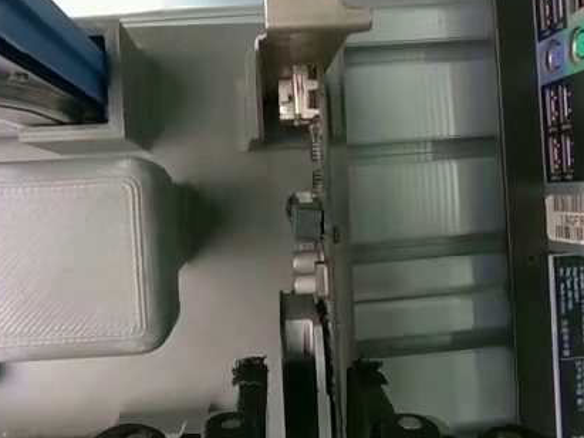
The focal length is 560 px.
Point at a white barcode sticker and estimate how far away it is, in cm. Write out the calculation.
Position in the image: (577, 216)
Endpoints: (579, 195), (579, 243)
Apparent size = 243 - 195 = 48 px
Physical size ≈ 1.7 cm
Depth = focal length * physical size / apparent size = 560 * 1.7 / 48 = 19.8 cm
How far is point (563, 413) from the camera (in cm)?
21.4
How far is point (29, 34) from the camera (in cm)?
11.3
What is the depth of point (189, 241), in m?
0.215
